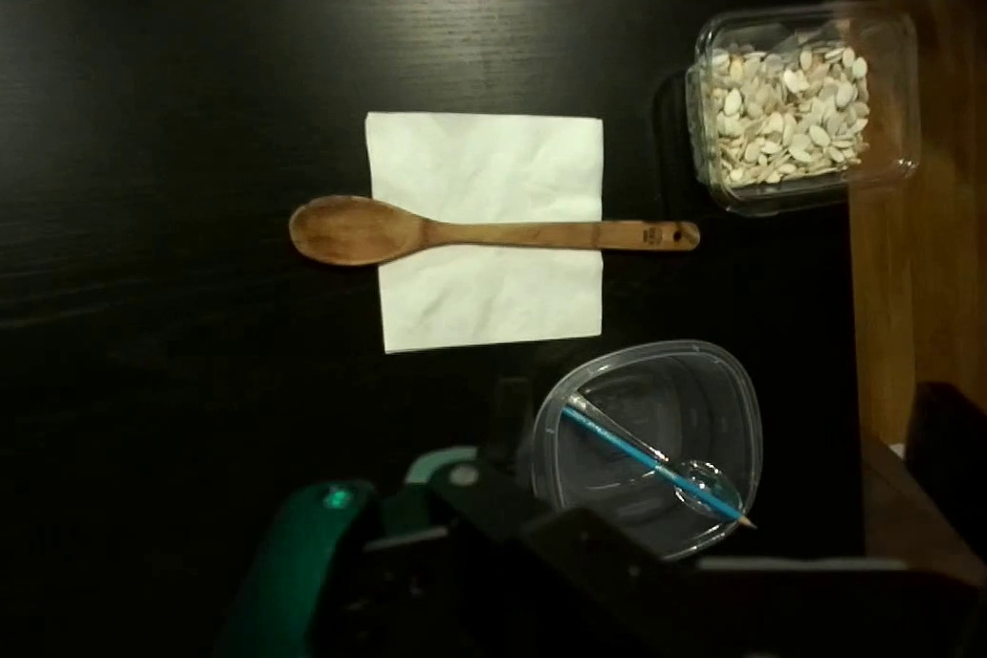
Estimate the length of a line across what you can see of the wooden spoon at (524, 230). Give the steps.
Actual size ≈ 29.8 cm
Edge pixels: (290, 230), (698, 230)
Size in the image = 698 - 290 = 408 px
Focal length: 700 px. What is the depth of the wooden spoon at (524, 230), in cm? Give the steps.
Depth = focal length · actual size / size in the image = 700 · 29.8 / 408 = 51.1 cm
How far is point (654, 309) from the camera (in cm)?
55.8
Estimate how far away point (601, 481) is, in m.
0.548
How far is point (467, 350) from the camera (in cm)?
51.5
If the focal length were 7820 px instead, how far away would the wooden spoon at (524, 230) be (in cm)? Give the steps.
Depth = focal length · actual size / size in the image = 7820 · 29.8 / 408 = 571.2 cm
